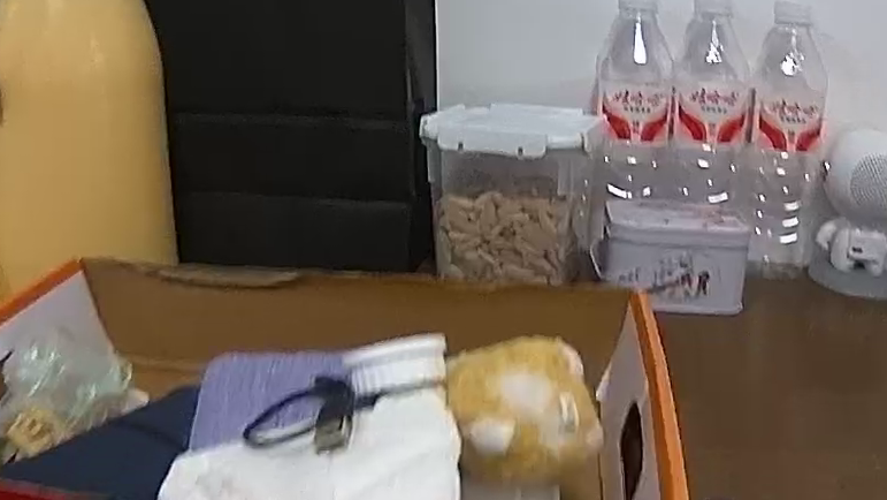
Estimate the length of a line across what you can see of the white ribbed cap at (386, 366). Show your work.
Real span ≈ 3.8 cm
Opposite edges: (347, 373), (445, 356)
Span in the image = √((445 − 347)² + (373 − 356)²) = 99 px
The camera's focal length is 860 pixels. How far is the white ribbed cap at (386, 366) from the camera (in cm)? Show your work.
Distance = focal length × real span / span in the image = 860 × 3.8 / 99 = 33.0 cm
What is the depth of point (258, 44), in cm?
61.4
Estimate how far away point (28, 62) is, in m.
0.49
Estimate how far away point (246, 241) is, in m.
0.67
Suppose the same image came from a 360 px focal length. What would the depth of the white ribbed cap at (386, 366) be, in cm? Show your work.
Distance = focal length × real span / span in the image = 360 × 3.8 / 99 = 13.8 cm
